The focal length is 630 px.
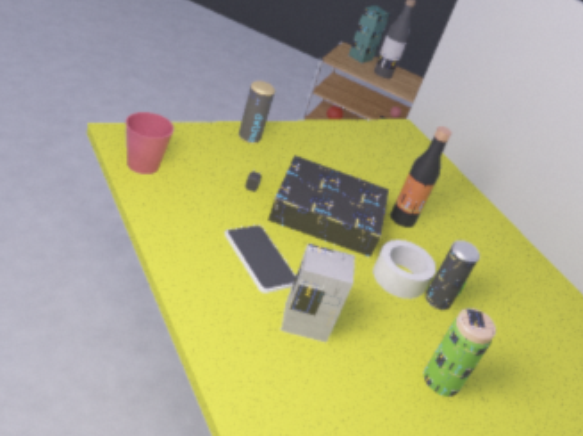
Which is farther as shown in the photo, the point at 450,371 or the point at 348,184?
the point at 348,184

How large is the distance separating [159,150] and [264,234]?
25.1cm

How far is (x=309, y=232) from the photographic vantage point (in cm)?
122.4

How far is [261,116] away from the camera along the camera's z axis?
1382 millimetres

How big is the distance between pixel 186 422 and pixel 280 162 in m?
0.871

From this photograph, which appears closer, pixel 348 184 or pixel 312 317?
pixel 312 317

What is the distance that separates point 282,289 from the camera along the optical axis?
43.15 inches

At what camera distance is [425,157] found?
124.7cm

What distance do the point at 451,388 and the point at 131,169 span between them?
0.708 meters

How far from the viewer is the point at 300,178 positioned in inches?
49.88

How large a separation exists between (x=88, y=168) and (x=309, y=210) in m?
1.644

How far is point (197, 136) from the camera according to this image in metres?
1.392

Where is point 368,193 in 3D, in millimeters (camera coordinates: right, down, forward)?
(158, -51, 1293)

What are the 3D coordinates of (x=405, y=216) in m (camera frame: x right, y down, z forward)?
(0.240, -0.004, 1.317)

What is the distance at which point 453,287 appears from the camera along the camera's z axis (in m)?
1.118

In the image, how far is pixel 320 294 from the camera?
3.176ft
